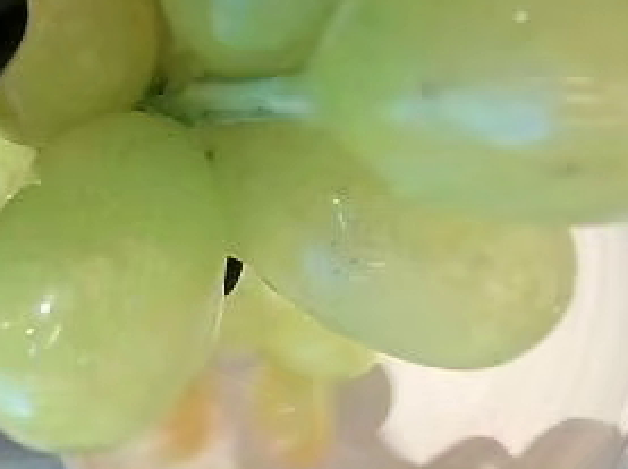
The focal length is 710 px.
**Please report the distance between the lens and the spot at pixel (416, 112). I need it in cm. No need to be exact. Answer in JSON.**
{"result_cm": 7}

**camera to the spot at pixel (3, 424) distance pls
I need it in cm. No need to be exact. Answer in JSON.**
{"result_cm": 8}

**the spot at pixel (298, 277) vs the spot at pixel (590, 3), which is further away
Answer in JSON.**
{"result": "spot at pixel (298, 277)"}

